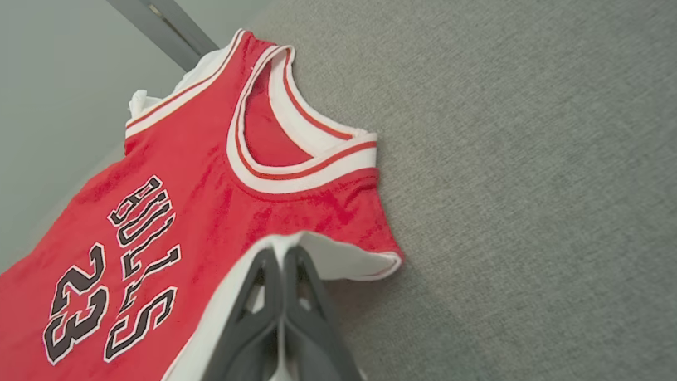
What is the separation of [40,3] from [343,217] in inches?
26.06

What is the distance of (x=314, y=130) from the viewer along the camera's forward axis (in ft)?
0.838

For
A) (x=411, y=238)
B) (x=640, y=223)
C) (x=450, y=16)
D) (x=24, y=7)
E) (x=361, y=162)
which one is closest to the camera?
(x=640, y=223)

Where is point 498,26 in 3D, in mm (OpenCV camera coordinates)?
(80, -83, 231)

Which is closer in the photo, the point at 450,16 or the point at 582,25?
the point at 582,25

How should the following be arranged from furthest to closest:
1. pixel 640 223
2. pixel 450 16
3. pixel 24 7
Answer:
1. pixel 24 7
2. pixel 450 16
3. pixel 640 223

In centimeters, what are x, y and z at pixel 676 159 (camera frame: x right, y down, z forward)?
(11.8, -1.0, 16.3)

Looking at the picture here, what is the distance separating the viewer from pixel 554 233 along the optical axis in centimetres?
17.0

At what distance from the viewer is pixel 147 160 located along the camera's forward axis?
0.354 m

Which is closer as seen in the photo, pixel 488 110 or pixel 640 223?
pixel 640 223

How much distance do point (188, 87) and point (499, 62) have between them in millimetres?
262

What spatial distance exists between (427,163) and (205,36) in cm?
62.8

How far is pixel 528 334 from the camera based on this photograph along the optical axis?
0.158 metres

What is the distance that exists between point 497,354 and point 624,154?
0.089 meters

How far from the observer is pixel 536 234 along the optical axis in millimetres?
173

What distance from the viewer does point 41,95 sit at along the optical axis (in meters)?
0.661

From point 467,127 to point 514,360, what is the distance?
0.346 ft

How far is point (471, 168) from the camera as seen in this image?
19.7cm

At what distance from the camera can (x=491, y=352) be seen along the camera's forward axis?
160 mm

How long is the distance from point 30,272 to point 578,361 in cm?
46.6

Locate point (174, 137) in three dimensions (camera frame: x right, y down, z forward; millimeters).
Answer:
(-142, -47, 344)

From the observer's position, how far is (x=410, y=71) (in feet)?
0.808

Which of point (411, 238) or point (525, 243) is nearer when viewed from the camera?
point (525, 243)
